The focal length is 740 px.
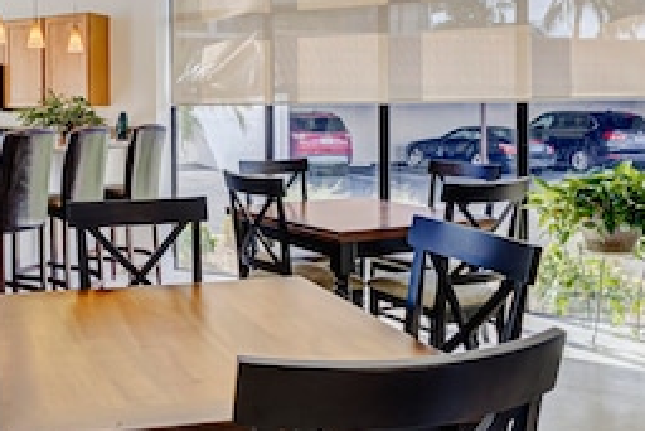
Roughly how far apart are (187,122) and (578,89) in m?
2.73

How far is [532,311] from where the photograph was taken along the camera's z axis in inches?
196

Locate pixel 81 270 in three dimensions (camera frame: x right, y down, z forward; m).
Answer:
(-0.73, 0.17, 2.20)

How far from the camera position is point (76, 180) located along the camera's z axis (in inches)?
153

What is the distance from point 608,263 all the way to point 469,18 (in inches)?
63.3

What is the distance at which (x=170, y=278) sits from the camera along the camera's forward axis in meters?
5.13

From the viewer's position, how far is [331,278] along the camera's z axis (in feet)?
12.0

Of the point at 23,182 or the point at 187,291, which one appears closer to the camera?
the point at 187,291

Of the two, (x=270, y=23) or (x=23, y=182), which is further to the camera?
(x=270, y=23)

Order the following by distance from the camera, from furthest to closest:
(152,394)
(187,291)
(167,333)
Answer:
(187,291) → (167,333) → (152,394)

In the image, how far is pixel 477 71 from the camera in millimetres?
4896

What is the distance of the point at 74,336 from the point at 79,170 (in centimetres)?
248

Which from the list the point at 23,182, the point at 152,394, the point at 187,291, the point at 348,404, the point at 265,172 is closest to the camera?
the point at 348,404

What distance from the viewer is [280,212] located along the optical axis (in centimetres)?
325

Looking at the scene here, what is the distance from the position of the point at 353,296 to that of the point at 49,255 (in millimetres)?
2058

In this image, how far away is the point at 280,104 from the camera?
545cm

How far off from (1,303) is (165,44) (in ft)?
13.8

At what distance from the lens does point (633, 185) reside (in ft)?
13.5

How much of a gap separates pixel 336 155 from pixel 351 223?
215 centimetres

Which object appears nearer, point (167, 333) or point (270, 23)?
point (167, 333)

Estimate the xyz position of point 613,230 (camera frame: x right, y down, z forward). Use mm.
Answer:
(1361, 40, 4154)

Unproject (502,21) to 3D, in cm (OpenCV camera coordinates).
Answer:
(105, -120, 480)

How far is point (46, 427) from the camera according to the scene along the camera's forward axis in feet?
3.77
